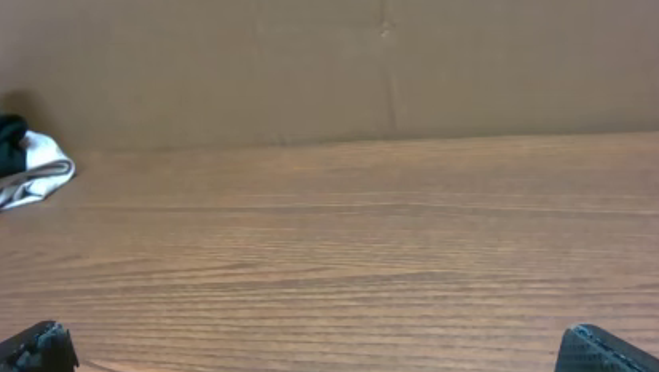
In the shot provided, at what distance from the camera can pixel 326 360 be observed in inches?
13.59

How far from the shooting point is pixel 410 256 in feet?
1.412

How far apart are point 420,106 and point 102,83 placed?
0.429m

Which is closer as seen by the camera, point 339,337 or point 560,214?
point 339,337

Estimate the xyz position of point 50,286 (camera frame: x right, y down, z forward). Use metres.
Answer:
(-0.253, 0.091, 0.465)

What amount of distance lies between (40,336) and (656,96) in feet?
2.047

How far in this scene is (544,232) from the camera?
0.433m

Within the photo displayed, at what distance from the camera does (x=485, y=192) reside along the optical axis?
1.642 ft

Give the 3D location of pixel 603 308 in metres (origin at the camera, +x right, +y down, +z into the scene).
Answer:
(0.181, 0.081, 0.349)

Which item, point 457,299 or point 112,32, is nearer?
point 457,299

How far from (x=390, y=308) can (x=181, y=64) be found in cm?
43.5

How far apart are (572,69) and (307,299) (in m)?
0.383

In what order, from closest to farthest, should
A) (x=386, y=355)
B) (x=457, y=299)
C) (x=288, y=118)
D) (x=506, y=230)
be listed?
(x=386, y=355) < (x=457, y=299) < (x=506, y=230) < (x=288, y=118)

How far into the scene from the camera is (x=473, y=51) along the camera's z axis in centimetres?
57.0

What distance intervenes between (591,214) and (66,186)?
61.0 cm

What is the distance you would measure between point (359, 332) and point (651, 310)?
19.0 centimetres

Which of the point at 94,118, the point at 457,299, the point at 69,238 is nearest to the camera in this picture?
the point at 457,299

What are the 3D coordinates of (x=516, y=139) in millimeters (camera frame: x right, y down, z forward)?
(212, -53, 593)

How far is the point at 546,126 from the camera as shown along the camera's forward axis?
0.597 meters

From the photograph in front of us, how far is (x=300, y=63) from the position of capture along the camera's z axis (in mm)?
618

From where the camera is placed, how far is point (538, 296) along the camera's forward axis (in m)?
0.369

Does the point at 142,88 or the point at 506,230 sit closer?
the point at 506,230

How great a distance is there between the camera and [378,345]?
34.9 cm
